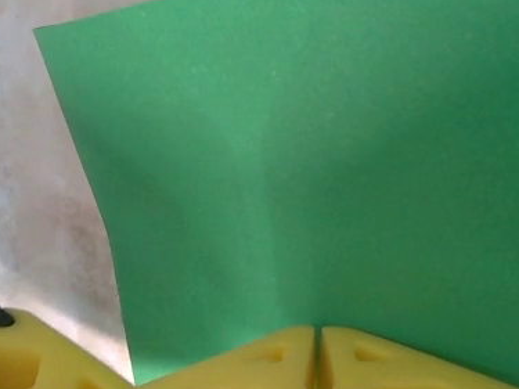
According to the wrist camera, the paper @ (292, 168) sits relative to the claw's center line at 31 mm up.
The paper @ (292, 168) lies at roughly 87 mm from the camera.
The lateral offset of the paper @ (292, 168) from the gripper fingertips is 5 mm left.
